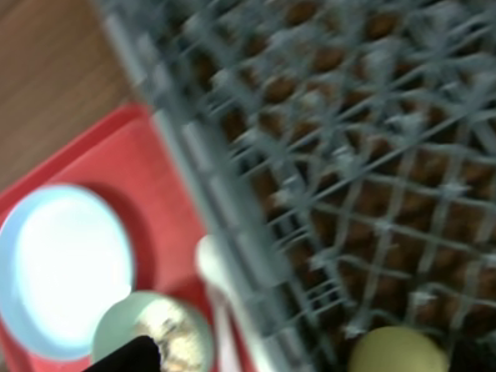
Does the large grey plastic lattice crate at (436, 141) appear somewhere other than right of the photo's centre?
no

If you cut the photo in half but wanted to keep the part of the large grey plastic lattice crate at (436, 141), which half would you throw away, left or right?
left

